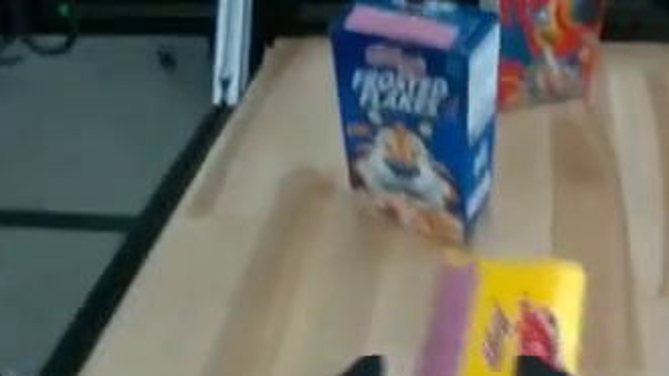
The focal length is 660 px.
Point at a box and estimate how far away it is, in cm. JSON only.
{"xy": [415, 53], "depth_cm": 29.9}
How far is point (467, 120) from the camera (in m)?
0.313
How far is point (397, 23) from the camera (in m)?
0.304
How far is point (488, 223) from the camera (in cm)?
38.5
